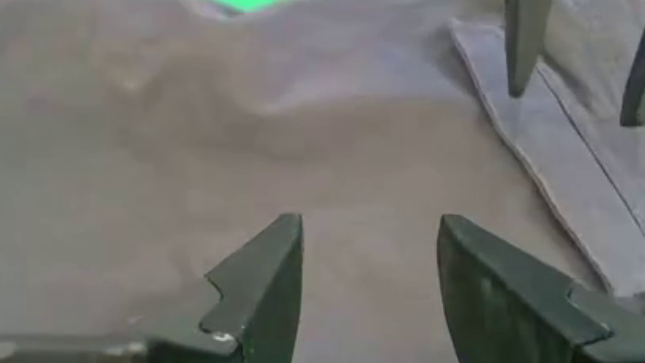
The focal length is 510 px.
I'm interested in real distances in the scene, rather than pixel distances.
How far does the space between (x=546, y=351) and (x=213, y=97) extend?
0.605 ft

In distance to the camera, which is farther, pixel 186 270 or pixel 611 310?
pixel 186 270

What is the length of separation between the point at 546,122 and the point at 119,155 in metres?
0.19

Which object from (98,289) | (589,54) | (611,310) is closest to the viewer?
(611,310)

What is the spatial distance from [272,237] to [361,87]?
0.480ft

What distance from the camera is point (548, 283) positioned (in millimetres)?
74

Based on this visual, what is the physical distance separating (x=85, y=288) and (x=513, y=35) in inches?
7.05

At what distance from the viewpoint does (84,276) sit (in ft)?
0.62

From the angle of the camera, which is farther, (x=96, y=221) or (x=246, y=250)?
(x=96, y=221)

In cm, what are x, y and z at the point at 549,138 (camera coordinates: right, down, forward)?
(9.9, -1.9, 22.5)

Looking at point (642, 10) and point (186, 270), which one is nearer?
point (186, 270)

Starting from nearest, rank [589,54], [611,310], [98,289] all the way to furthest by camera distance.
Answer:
[611,310] < [98,289] < [589,54]

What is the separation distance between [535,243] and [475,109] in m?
0.06

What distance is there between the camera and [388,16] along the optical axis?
0.837 feet

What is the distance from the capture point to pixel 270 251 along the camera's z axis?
0.279 feet

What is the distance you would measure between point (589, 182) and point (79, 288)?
0.21m

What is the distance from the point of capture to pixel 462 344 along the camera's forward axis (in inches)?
3.61

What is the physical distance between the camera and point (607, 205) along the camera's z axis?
0.707 feet

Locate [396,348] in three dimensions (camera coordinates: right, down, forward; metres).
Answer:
(0.026, 0.059, 0.185)

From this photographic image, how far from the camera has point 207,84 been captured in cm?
22.3

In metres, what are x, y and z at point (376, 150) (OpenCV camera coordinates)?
(0.023, -0.013, 0.219)

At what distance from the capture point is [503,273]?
7.8cm

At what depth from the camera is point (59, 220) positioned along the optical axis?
0.20m
